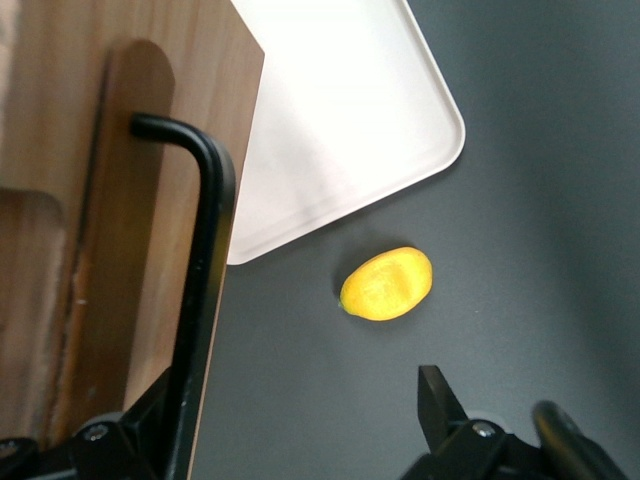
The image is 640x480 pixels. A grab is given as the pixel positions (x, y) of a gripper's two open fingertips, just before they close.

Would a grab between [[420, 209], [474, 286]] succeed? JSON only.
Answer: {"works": false, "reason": "misses"}

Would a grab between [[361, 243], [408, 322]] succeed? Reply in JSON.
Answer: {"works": true}

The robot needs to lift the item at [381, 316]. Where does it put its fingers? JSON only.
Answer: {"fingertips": [[364, 247], [404, 318]]}

